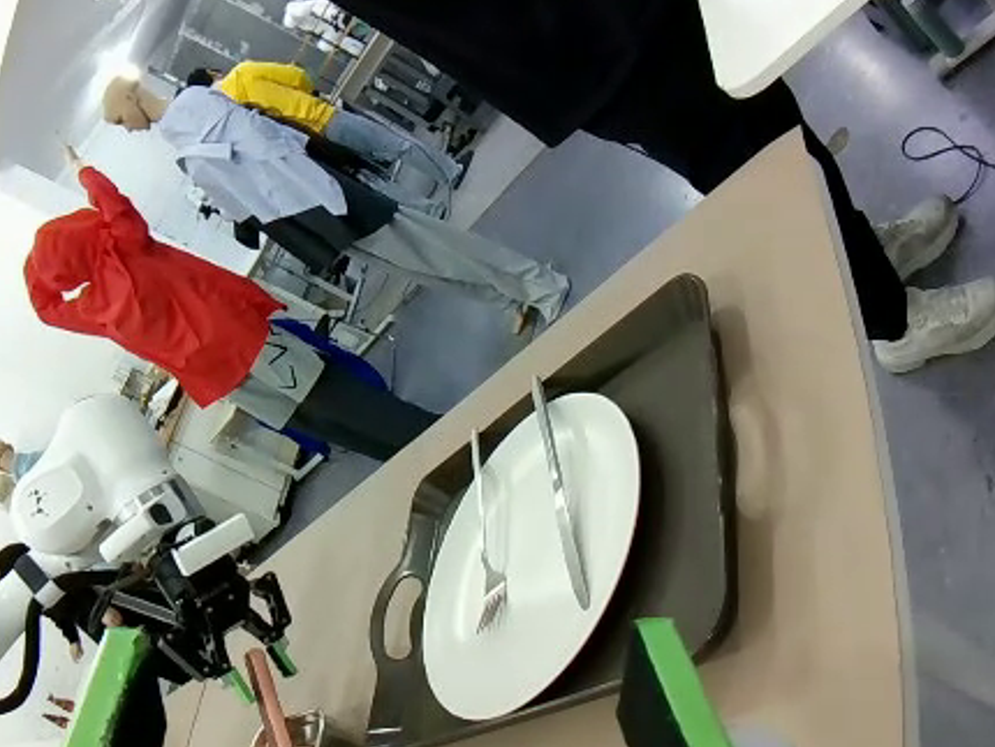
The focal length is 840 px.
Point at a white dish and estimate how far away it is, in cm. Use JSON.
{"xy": [491, 671], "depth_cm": 58.1}
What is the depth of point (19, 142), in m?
4.222
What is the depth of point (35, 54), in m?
3.648
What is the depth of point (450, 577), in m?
0.697
